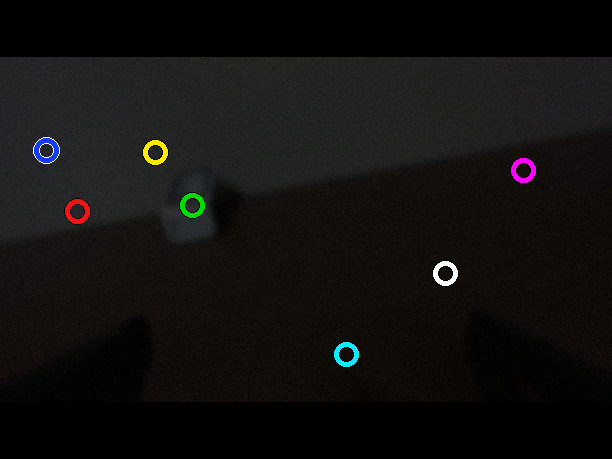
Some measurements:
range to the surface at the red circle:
672 millimetres
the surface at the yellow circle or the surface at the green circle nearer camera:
the surface at the green circle
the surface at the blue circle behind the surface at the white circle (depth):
277 millimetres
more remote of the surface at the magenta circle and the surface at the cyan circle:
the surface at the magenta circle
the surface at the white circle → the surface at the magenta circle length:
268 millimetres
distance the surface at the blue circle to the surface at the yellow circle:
221 millimetres
